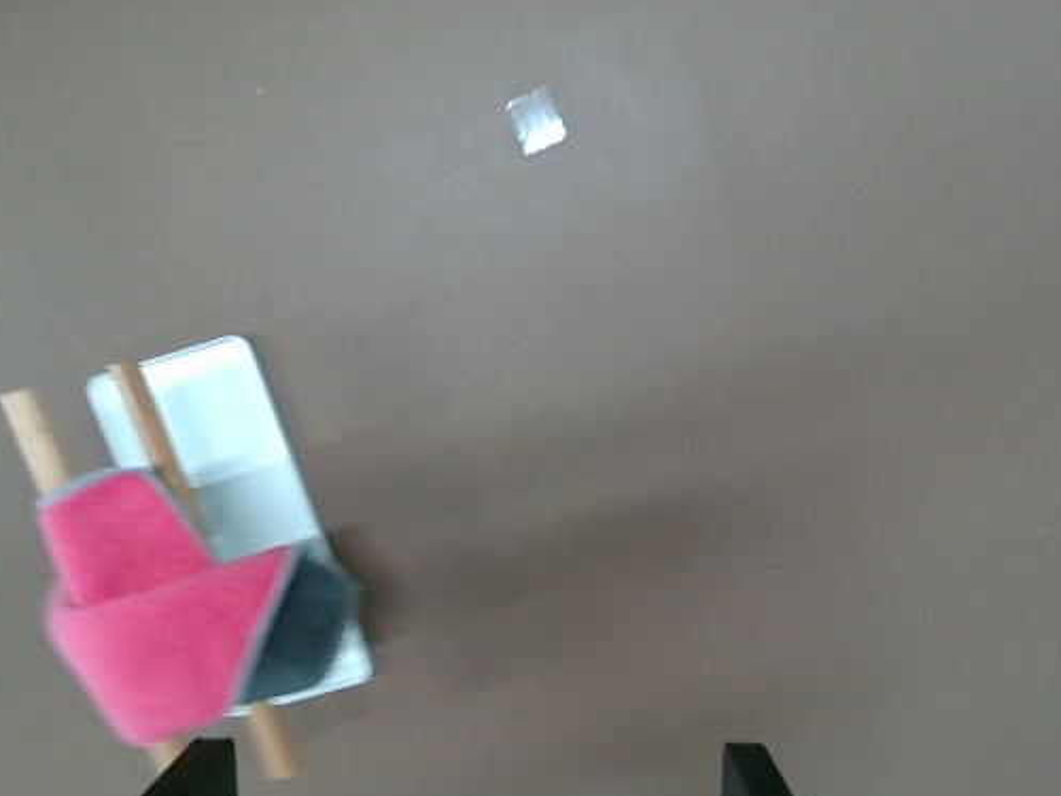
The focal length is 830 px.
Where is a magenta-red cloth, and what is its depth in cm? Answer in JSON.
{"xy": [134, 620], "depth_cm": 40.3}
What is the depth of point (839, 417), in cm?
51.8
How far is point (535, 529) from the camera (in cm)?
53.5
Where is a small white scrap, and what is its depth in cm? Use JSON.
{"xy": [533, 124], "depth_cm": 48.6}
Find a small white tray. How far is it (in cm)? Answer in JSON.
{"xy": [209, 404], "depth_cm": 51.7}
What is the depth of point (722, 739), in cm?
56.4
